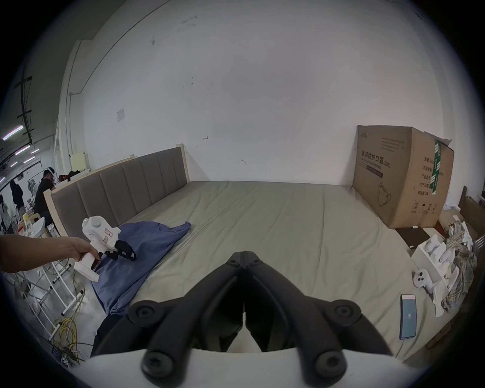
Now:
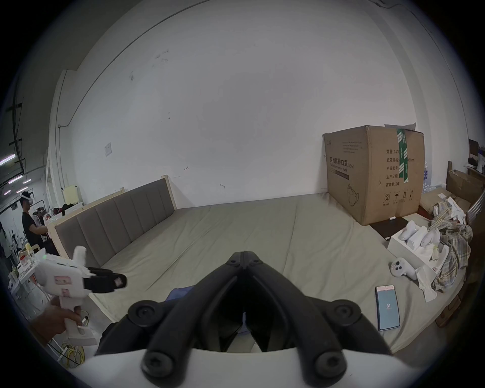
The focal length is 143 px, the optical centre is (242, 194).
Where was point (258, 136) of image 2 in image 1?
[290, 113]
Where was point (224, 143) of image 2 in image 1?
[252, 115]
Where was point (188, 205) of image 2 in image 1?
[203, 178]
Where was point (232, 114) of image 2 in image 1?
[264, 87]
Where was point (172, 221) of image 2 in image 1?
[184, 194]
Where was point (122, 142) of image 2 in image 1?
[137, 106]
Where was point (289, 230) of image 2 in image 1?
[319, 220]
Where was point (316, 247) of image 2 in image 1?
[349, 244]
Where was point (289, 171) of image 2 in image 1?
[317, 157]
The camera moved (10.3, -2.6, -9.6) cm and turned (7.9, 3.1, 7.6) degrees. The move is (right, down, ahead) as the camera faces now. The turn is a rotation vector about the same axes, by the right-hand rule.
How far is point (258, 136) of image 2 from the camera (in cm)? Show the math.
Same point in image 1: (290, 113)
Lens distortion: too large to triangulate
Estimated depth ≈ 110.2 cm
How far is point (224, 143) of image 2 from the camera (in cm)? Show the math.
Same point in image 1: (252, 115)
Lens distortion: too large to triangulate
Estimated depth ≈ 116.8 cm
